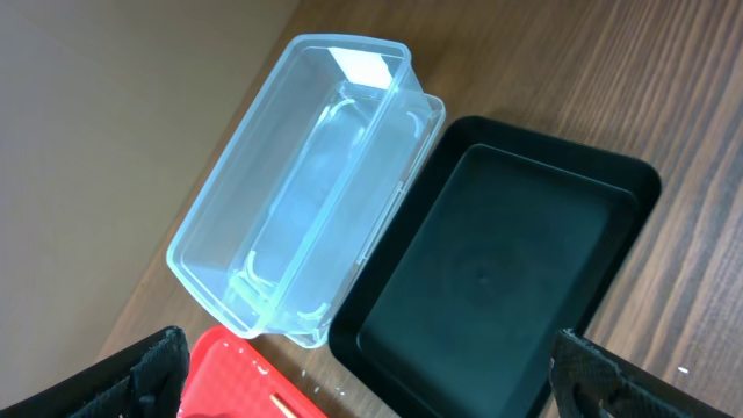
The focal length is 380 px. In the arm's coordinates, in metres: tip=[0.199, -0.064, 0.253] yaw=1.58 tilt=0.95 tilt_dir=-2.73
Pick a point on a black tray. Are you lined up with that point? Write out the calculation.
Black tray: at (489, 273)
Spot straight below the gripper: (522, 365)
Gap right in the image ~ -0.018 m
Gap up in the image ~ 0.078 m
Image right, in the arm's axes = (cos(yaw), sin(yaw)) = (cos(1.58), sin(1.58)) = (-0.009, 1.000)
Image up, in the arm's axes = (-sin(yaw), cos(yaw)) = (-1.000, -0.009)
Move = gap right * image right + gap up * image up = -0.018 * (-0.009, 1.000) + 0.078 * (-1.000, -0.009) = (-0.078, -0.019) m
Target = tip + move = (0.199, -0.064) + (-0.078, -0.019) = (0.121, -0.083) m
Distance to move = sqrt((-0.078)**2 + (-0.019)**2) = 0.080 m
Lined up (within 0.02 m)? 0.080 >= 0.02, so no
